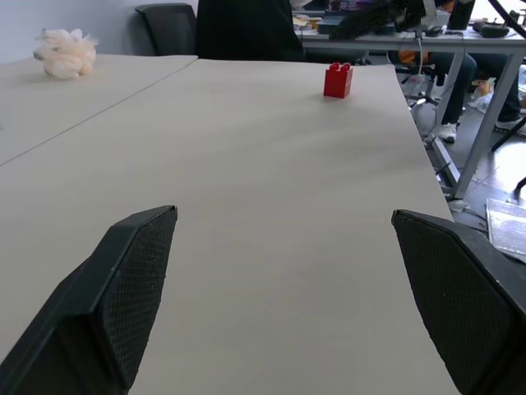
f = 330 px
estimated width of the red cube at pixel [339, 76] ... 1.4in.
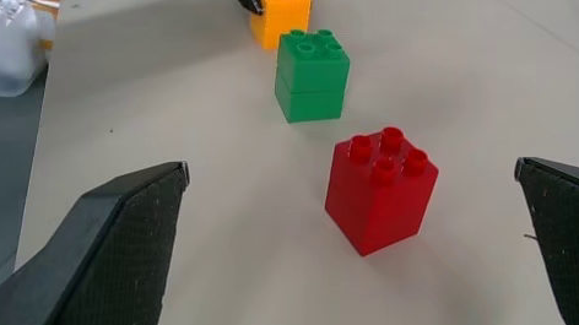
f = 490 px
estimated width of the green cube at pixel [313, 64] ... 1.6in.
